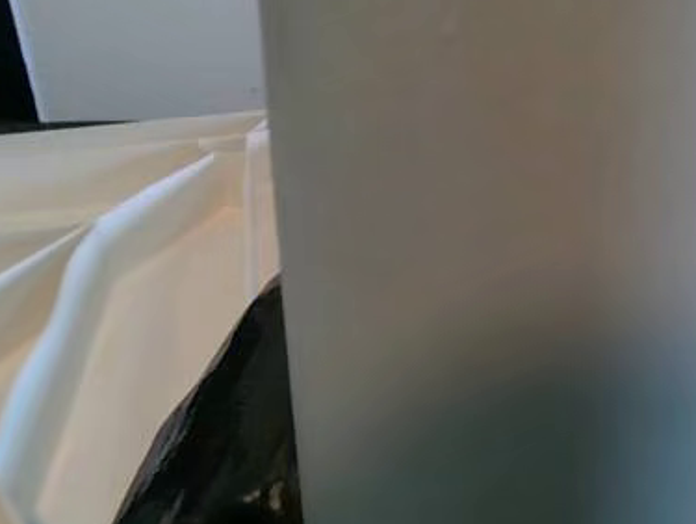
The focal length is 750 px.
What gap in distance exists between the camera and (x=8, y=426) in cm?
21.0

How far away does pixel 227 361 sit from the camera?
0.07m

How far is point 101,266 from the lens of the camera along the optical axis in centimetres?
31.0

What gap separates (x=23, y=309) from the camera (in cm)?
27.7

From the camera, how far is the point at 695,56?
0.05 meters

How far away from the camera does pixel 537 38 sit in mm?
47

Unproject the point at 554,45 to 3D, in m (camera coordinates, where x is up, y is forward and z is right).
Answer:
(0.014, 0.047, 0.014)

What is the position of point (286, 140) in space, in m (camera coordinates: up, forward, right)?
(0.010, 0.060, -0.005)

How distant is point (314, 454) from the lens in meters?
0.06

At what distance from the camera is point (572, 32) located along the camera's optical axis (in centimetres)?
4.7

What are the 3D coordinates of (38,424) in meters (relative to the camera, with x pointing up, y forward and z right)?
(-0.043, 0.215, -0.082)

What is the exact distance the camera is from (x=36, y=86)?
2.157ft
